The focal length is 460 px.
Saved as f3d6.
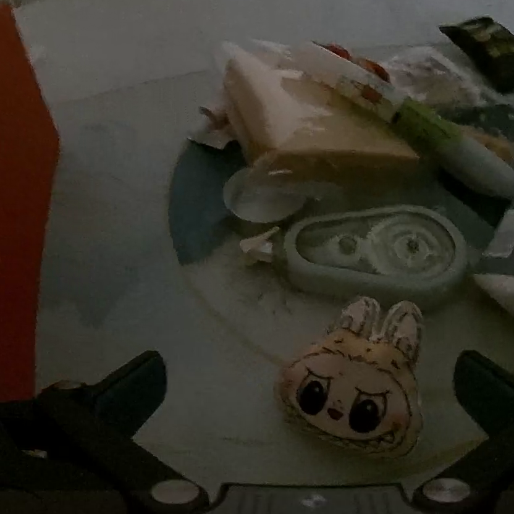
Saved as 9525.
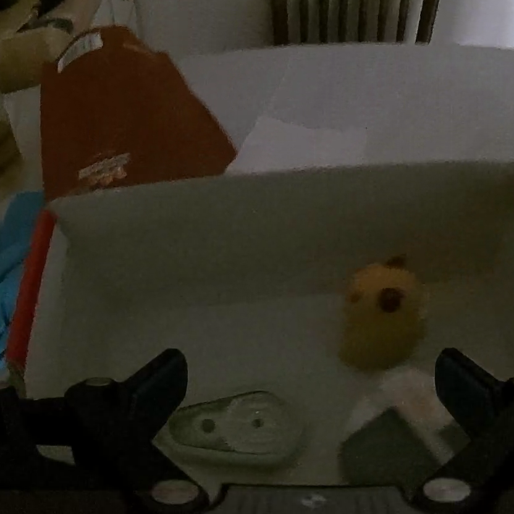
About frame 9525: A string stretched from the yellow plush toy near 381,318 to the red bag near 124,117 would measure 0.287 m.
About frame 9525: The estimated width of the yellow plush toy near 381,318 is 0.044 m.
